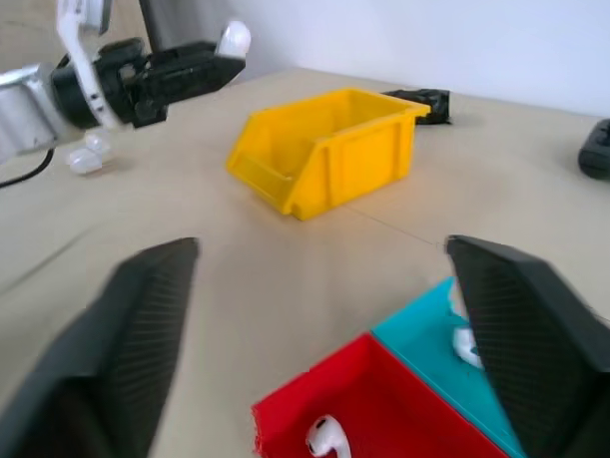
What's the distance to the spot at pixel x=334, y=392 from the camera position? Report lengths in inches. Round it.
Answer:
9 inches
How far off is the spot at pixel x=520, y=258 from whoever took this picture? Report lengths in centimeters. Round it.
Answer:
8 centimeters
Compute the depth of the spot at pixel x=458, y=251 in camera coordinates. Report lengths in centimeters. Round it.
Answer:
10 centimeters
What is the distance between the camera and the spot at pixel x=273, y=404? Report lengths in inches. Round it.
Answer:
8 inches
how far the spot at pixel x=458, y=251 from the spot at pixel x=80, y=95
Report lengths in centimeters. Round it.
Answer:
29 centimeters
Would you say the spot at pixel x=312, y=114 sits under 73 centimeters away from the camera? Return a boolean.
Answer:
true
